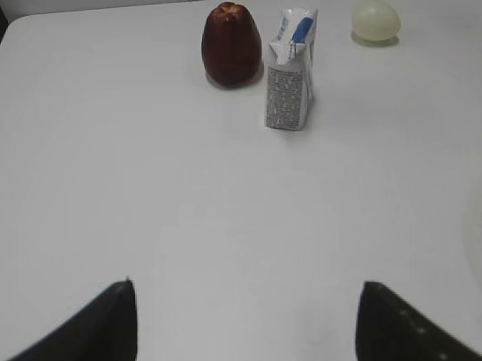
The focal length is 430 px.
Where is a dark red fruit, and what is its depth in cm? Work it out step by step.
Pixel: (229, 43)
Edges: (201, 45), (261, 45)
Span in pixels = 261 - 201 = 60 px
Real span ~ 6.7 cm
Depth = focal length * real span / span in pixels = 430 * 6.7 / 60 = 48.0 cm
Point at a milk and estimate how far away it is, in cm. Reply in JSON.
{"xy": [289, 69], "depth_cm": 39.3}
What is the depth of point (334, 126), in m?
0.46
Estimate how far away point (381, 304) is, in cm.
10.2
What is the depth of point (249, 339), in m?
0.32
